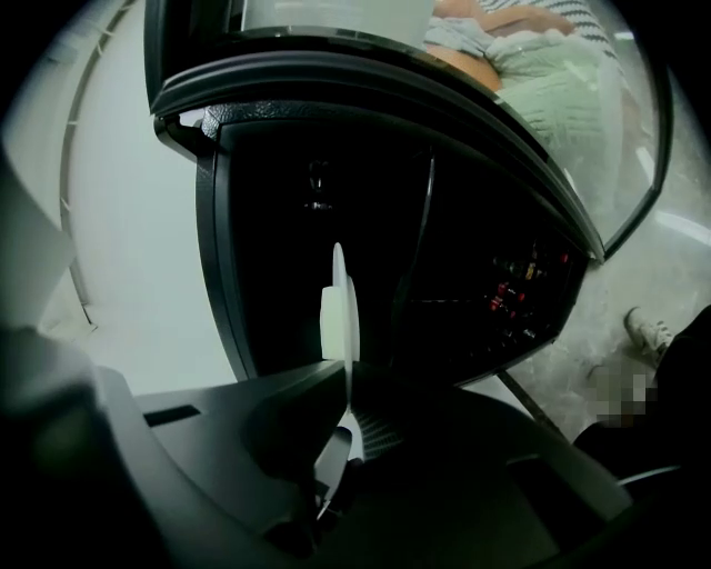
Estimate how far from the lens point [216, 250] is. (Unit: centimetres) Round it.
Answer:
Looks like 12 centimetres.
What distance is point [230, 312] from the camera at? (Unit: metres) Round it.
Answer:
The camera is 0.14 metres from point [230, 312].
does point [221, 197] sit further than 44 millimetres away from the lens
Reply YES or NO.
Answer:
YES
